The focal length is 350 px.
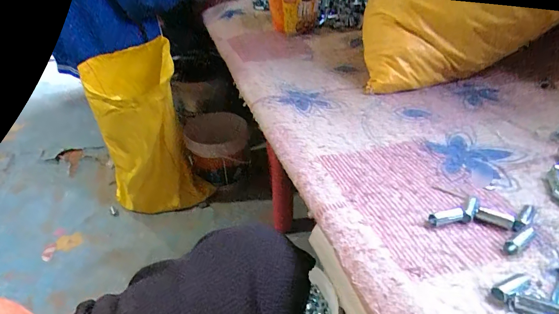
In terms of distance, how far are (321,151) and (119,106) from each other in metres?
0.61

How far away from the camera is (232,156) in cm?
108.5

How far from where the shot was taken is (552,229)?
1.097ft

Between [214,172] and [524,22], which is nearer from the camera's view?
[524,22]

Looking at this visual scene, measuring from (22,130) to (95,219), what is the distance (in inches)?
25.47

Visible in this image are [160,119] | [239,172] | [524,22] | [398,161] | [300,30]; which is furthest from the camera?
[239,172]

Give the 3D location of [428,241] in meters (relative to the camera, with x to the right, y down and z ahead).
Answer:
(0.144, 0.082, 0.333)

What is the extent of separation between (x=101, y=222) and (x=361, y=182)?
894 mm

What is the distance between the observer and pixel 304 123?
0.52 metres

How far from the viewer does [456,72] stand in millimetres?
574

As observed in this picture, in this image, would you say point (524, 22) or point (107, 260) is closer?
point (524, 22)

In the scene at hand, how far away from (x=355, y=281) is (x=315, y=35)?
1.892 feet

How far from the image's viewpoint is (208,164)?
1.10 metres

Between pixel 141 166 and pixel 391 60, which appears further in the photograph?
pixel 141 166

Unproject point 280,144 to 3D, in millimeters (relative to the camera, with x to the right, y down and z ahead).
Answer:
(2, -17, 473)

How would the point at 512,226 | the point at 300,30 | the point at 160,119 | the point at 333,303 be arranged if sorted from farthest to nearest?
the point at 160,119 → the point at 300,30 → the point at 333,303 → the point at 512,226

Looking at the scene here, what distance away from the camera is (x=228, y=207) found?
107.1cm

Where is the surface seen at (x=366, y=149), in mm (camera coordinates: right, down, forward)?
(117, -11, 468)

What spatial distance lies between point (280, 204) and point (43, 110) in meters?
1.10

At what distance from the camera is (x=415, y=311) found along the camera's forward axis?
0.26 meters

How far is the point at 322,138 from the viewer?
1.609ft

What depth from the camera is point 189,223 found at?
105.6cm

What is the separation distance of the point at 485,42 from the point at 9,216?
1340 mm
